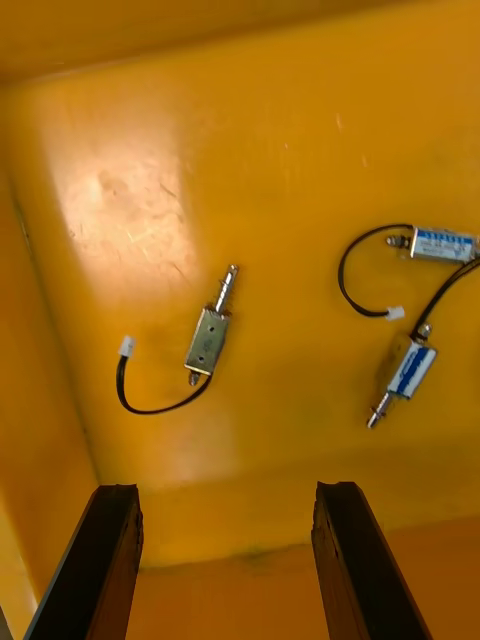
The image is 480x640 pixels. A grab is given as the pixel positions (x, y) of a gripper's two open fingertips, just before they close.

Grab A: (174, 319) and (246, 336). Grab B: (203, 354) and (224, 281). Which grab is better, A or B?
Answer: A

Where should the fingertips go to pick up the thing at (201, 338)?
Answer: [[177, 312], [248, 335]]

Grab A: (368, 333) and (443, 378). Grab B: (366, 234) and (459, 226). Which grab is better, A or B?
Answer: A

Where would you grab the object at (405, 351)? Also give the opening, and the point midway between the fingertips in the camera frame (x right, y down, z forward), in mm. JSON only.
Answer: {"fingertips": [[375, 335], [440, 368]], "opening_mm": 40, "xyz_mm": [91, 21, 201]}

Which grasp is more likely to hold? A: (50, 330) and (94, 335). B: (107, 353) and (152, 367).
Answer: B

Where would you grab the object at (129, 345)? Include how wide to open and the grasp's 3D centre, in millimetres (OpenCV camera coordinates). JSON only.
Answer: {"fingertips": [[102, 361], [153, 375]], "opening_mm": 26, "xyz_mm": [-51, 29, 198]}

